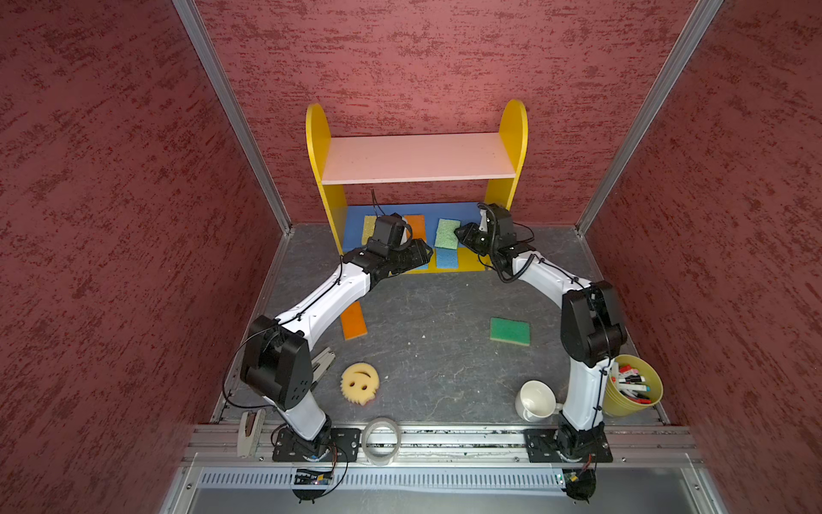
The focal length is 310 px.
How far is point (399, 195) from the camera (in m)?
1.159
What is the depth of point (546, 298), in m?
0.632
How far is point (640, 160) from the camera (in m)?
0.961
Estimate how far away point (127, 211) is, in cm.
59.2
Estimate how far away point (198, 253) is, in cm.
78.4
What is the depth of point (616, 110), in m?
0.923
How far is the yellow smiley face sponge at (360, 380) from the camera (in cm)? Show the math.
Edges: (345, 366), (374, 395)
Physical span ≈ 11.0 cm
Span in the image = √((374 - 345)² + (395 - 366)²) = 41 px
Distance from the camera = focal length · physical span / span in the image = 310 · 11.0 / 41 = 83.2 cm
